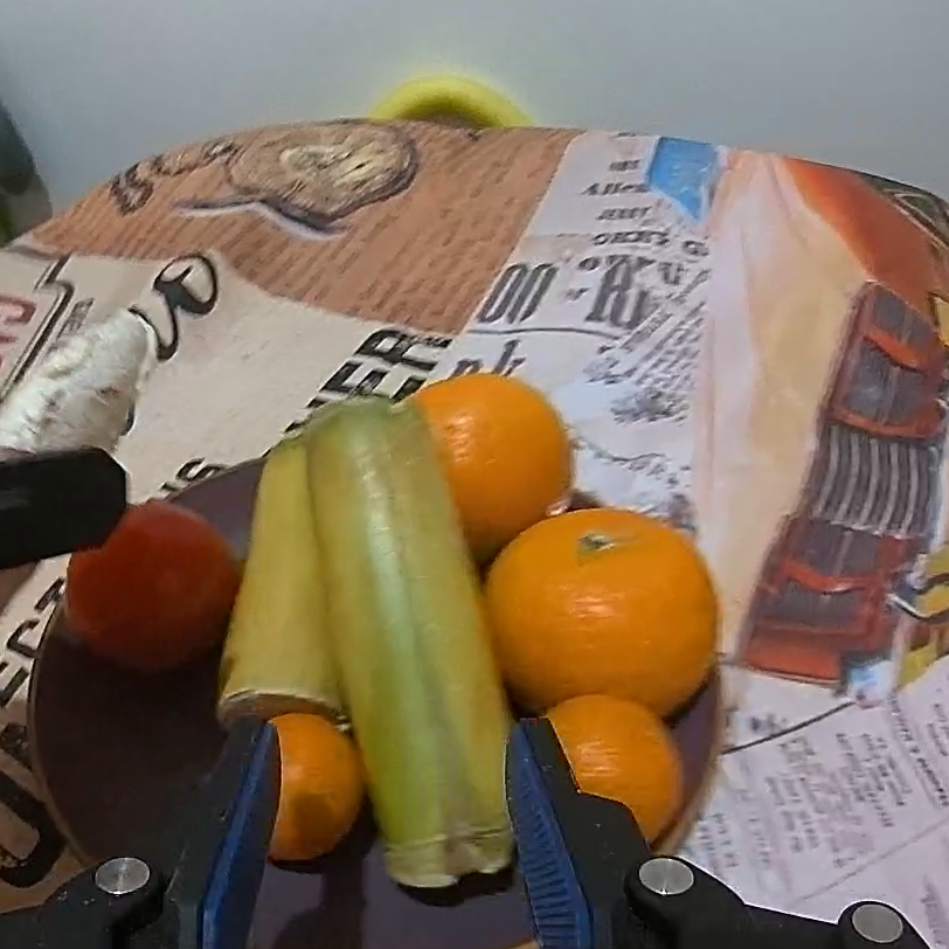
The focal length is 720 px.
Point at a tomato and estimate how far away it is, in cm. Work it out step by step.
Pixel: (152, 587)
Endpoints: (127, 667), (174, 505)
Size in the image = √((174 − 127)² + (667 − 505)²) = 169 px
True size ≈ 4.7 cm
Distance = focal length × true size ÷ size in the image = 720 × 4.7 ÷ 169 = 20.0 cm
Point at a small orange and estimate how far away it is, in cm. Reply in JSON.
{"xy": [310, 785], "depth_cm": 14.8}
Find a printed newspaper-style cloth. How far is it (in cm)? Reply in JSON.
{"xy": [935, 727], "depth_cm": 16.5}
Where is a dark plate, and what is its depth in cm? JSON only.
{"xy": [129, 727], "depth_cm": 18.7}
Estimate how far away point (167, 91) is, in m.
1.09
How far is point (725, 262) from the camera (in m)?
0.32
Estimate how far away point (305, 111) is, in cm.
108.7
